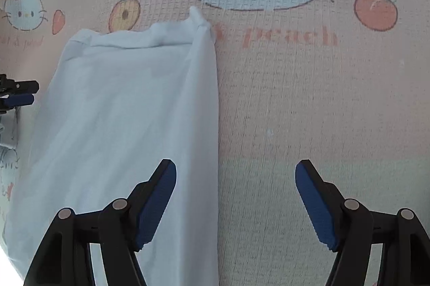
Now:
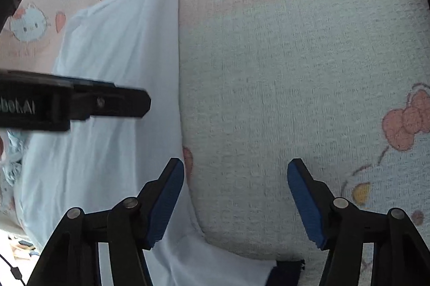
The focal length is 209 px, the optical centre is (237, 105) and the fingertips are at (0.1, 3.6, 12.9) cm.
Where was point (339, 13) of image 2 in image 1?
[382, 192]
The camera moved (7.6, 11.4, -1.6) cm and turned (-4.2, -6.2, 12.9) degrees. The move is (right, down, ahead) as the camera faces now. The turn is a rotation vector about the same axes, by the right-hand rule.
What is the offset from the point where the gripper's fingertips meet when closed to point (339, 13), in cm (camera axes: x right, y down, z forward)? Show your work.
In image 1: (382, 192)
Lens distortion: too large to triangulate
Depth by eye ≈ 15.7 cm
Right of the camera ≈ 9.1 cm
Down from the camera ≈ -8.3 cm
From the fingertips = (right, down, depth) − fingertips = (9.1, -8.3, 15.7) − (0.1, 3.6, 12.9) = (9.0, -11.9, 2.8) cm
Between the fingers? no
